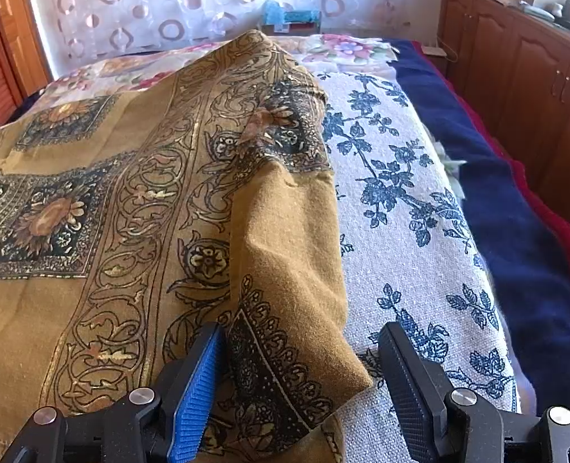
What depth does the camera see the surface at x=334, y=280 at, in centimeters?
Looks like 12.5cm.
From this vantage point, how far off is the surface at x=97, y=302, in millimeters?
Its depth is about 133mm.
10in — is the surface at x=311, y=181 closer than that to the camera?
yes
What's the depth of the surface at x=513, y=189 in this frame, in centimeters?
The surface at x=513, y=189 sits about 54.6cm away.
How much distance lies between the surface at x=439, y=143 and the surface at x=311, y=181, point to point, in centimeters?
Estimated: 60.5cm.
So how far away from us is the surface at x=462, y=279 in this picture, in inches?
About 5.3in from the camera.
